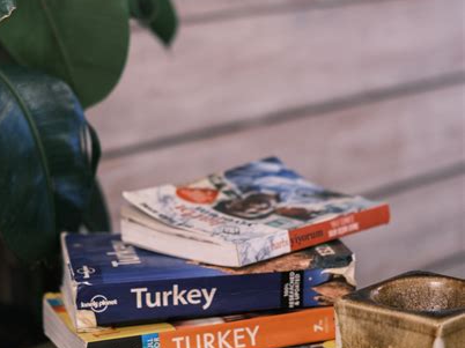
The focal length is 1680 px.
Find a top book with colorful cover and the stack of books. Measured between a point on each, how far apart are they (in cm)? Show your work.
Top book with colorful cover: at (243, 215), depth ≈ 123.7 cm
Stack of books: at (209, 303), depth ≈ 117.5 cm
Difference in the image plane ≈ 6.4 cm
Depth difference = 123.7 − 117.5 = 6.2 cm
Total distance = √(difference in the image plane² + depth difference²) = √(6.4² + 6.2²) = 8.9 cm
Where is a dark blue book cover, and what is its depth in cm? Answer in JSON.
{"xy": [192, 284], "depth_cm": 116.9}
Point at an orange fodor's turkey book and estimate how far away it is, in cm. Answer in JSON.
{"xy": [179, 338], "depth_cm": 115.9}
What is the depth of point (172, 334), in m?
1.16
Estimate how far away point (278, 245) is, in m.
1.19
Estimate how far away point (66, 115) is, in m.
1.28
